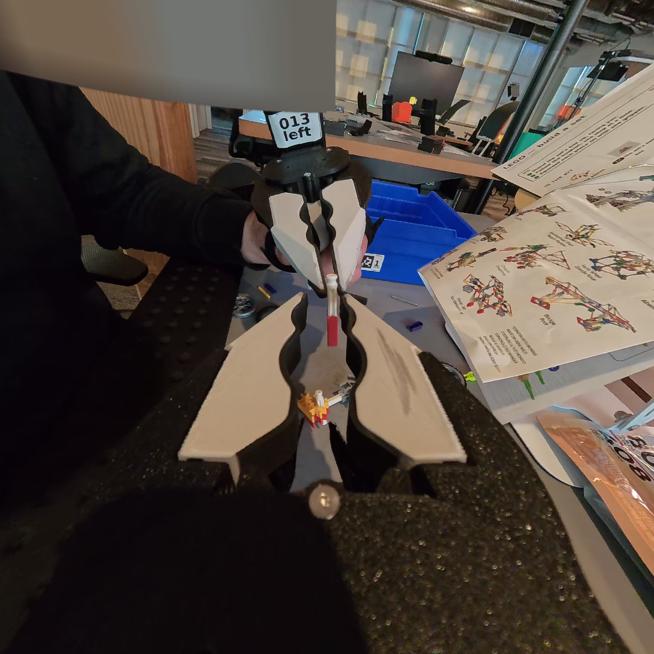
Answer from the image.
Prompt: Could you check if the point at (185, 225) is closer to the camera than 550 millimeters? (yes/no)
Response: yes

Prompt: Could you check if the point at (11, 179) is closer to the camera than 80 millimeters? (yes/no)
Response: no

Prompt: Could you check if the point at (363, 285) is closer to the camera than 900 millimeters? (yes/no)
Response: yes

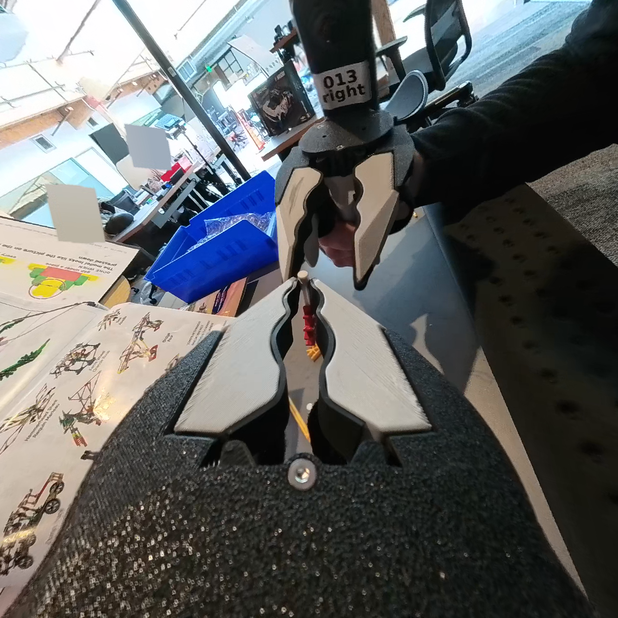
Prompt: Could you check if the point at (266, 298) is closer to the camera than 200 millimeters? (yes/no)
Response: yes

Prompt: Could you check if the point at (222, 229) is closer to the camera than 400 millimeters? (yes/no)
Response: no

Prompt: Could you check if the point at (110, 24) is closer to the camera than 2000 millimeters? (yes/no)
Response: no

